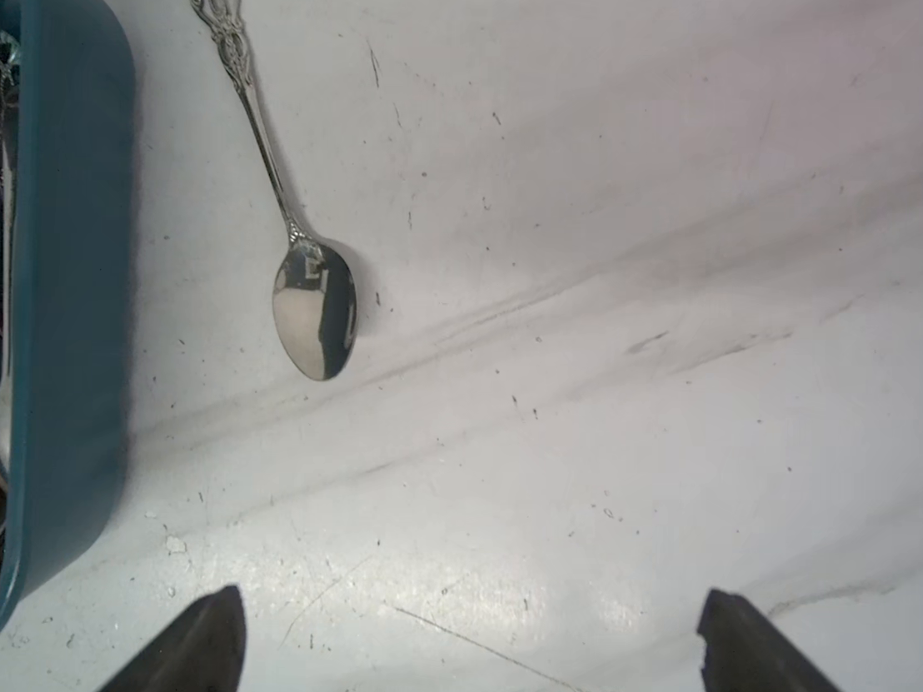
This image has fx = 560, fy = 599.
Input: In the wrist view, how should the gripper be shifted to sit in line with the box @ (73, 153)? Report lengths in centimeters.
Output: Left: 13.3 cm, then up: 4.7 cm
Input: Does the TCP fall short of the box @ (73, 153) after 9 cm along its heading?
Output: Yes
